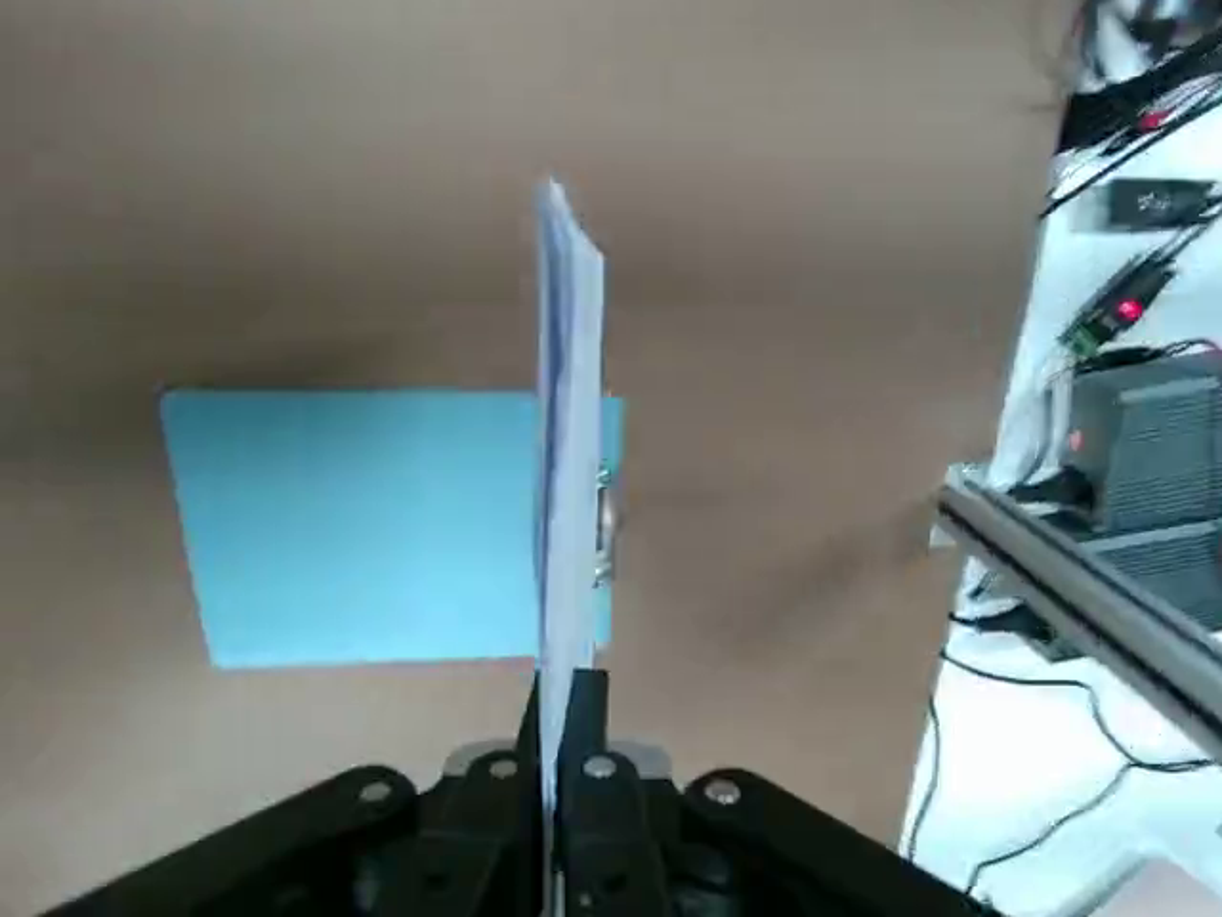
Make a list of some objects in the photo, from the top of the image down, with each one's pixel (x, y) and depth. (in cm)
- black power adapter: [1129, 205], 53.5 cm
- light blue clipboard: [321, 528], 53.5 cm
- metal bar: [1142, 639], 43.2 cm

